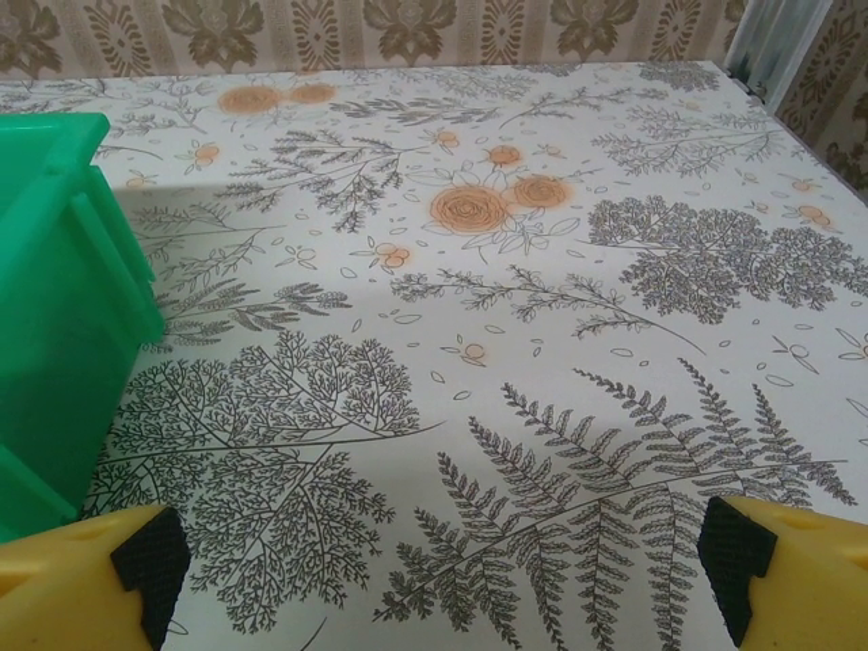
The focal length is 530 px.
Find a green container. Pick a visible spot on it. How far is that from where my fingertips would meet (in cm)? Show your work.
Where the fingertips would meet: pixel (444, 526), depth: about 9.3 cm
Green container: pixel (79, 312), depth: about 16.0 cm
Ahead = object depth - fingertip depth = 16.0 - 9.3 = 6.7 cm
Right of the fingertips: about -11.1 cm
Down from the fingertips: about -3.9 cm
Distance = sqrt(ahead^2 + right^2 + down^2) = sqrt(6.7^2 + (-11.1)^2 + (-3.9)^2) = 13.5 cm
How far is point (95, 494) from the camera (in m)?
0.169
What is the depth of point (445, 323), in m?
0.221
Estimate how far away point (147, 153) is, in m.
0.301
